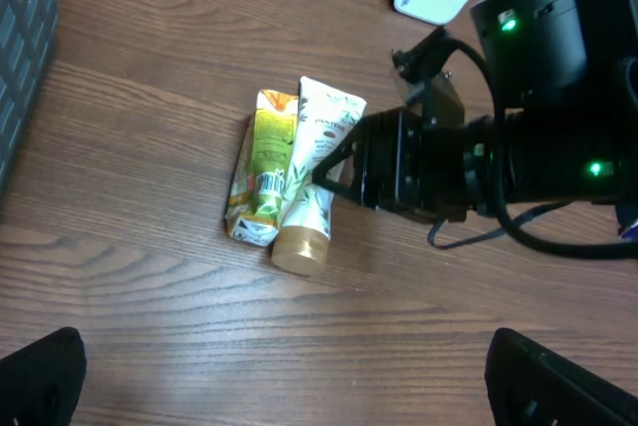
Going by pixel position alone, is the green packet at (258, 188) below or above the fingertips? Above.
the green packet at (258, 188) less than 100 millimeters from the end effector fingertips No.
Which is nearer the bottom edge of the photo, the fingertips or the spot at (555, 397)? The spot at (555, 397).
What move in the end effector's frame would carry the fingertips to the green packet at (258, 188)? Left: 17 millimeters, down: 46 millimeters, forward: 217 millimeters.
